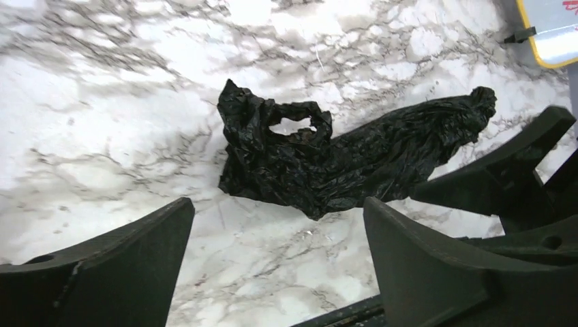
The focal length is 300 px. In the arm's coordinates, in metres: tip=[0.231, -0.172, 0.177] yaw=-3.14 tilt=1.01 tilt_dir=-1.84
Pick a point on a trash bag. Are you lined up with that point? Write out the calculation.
Trash bag: at (309, 172)
Spot straight below the gripper: (218, 197)
Offset right in the image: about 0.067 m
Offset up in the image: about 0.023 m
Image right, in the arm's axes = (cos(yaw), sin(yaw)) = (cos(-3.14), sin(-3.14)) = (-1.000, -0.002)
Image up, in the arm's axes = (-sin(yaw), cos(yaw)) = (0.002, -1.000)
Move = offset right * image right + offset up * image up = 0.067 * (-1.000, -0.002) + 0.023 * (0.002, -1.000) = (-0.067, -0.023) m
Target = tip + move = (0.231, -0.172) + (-0.067, -0.023) = (0.164, -0.195) m
Length of the move = sqrt((-0.067)^2 + (-0.023)^2) = 0.071 m
Lined up (within 0.02 m)? 0.071 >= 0.02, so no
